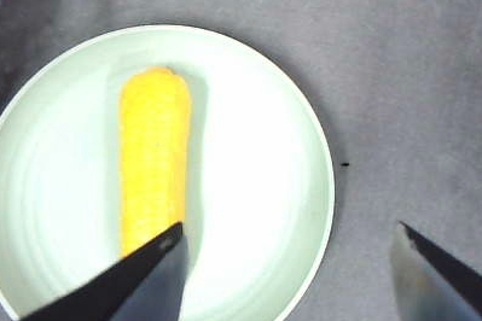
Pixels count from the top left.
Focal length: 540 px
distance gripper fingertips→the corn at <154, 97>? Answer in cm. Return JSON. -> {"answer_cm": 19.5}
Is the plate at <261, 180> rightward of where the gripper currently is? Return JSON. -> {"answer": false}
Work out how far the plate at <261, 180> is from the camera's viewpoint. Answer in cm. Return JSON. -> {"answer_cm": 33.6}
